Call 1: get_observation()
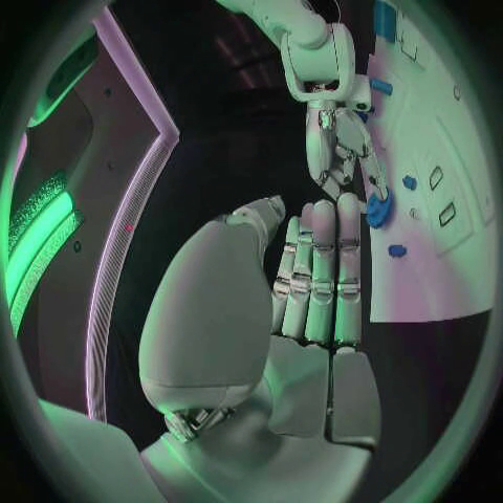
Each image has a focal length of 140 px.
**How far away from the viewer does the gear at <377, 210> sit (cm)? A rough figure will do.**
From where the picture was taken, the gear at <377, 210> is about 20cm away.

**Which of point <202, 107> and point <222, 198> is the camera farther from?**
Comparing how far point <202, 107> and point <222, 198> are from the camera, the farther is point <202, 107>.

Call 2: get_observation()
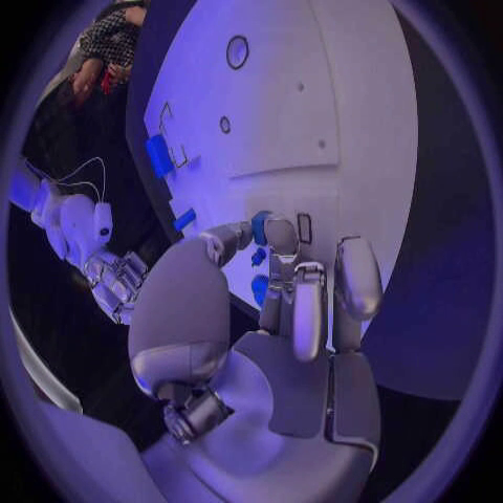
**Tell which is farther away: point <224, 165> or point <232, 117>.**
As for point <224, 165> and point <232, 117>, the farther away is point <224, 165>.

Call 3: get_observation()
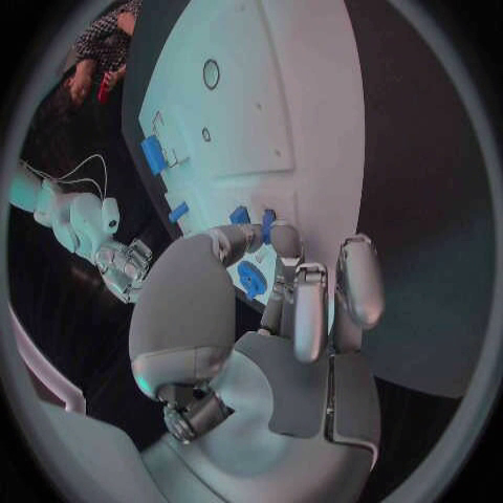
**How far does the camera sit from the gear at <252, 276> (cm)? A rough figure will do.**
Measured from the camera, the gear at <252, 276> is 23cm away.

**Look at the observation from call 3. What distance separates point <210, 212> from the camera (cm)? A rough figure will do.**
The distance from the camera to point <210, 212> comes out to 22cm.

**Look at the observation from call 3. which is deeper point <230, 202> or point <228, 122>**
Comparing how far point <230, 202> and point <228, 122> are from the camera, the farther is point <230, 202>.

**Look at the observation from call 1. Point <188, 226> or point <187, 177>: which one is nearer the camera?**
Measured from the camera, the closer of point <188, 226> and point <187, 177> is point <188, 226>.

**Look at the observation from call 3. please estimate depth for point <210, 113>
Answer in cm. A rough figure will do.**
From the look of it, point <210, 113> is 11cm from the camera.

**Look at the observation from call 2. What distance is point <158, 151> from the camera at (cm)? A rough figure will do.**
The range from the camera to point <158, 151> is 18cm.

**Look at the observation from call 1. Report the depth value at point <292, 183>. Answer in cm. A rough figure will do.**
The camera sees point <292, 183> at a depth of 80cm.

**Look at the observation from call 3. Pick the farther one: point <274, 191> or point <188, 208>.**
Depth comparison of point <274, 191> and point <188, 208>: the farther is point <188, 208>.

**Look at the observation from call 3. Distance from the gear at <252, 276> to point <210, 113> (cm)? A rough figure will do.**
The straight-line distance between point <210, 113> and the gear at <252, 276> is 19cm.

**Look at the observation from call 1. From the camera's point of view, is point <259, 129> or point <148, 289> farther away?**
Seen from the camera, of point <148, 289> and point <259, 129> the further one is point <259, 129>.

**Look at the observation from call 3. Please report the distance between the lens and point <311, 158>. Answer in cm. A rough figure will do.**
Relative to the camera, point <311, 158> sits at a depth of 9cm.

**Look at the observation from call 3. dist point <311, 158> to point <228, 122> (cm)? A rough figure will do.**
The 3D distance between point <311, 158> and point <228, 122> comes to 8cm.

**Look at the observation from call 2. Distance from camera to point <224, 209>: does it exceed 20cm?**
no

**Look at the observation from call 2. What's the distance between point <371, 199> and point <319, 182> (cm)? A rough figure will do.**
In the real scene, point <371, 199> and point <319, 182> are separated by 4cm, point to point.

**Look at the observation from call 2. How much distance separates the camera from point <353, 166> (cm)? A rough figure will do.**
Seen from the camera, point <353, 166> lies at a depth of 7cm.

